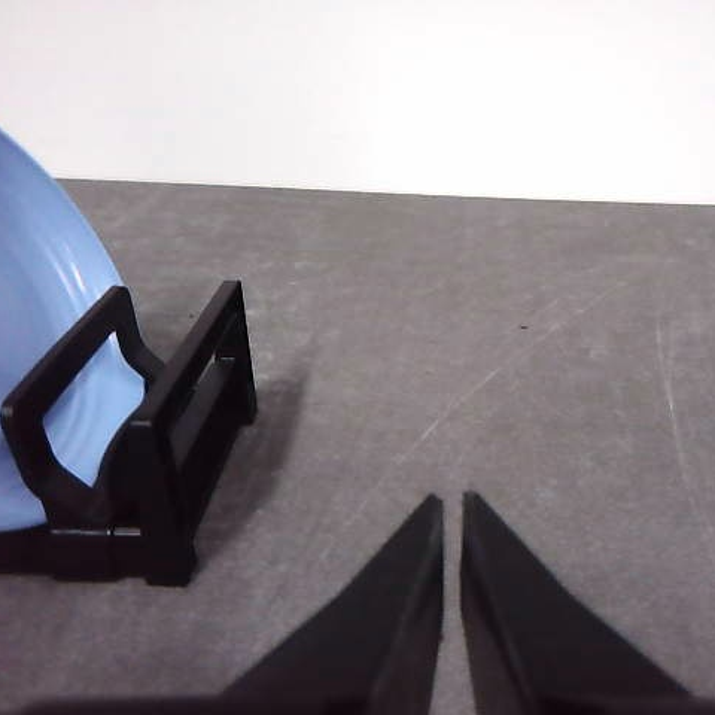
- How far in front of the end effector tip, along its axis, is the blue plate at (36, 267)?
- Only counting the approach direction, the blue plate at (36, 267) is forward of the fingertip plane by 8.8 in.
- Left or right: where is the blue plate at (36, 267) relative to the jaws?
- To line up with the blue plate at (36, 267), the gripper must shift left.
